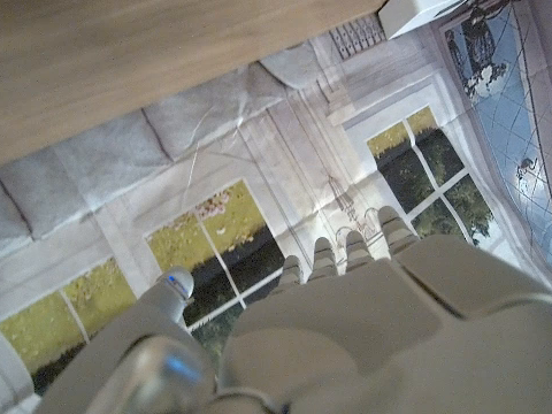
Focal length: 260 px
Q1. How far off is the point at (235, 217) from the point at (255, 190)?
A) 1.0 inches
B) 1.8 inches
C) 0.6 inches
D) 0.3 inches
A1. B) 1.8 inches

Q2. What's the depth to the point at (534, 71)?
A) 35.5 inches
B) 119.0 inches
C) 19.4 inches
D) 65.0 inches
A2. C) 19.4 inches

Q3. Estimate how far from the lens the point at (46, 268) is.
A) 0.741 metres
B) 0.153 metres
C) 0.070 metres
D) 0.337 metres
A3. D) 0.337 metres

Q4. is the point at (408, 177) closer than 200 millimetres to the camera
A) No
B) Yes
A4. A) No

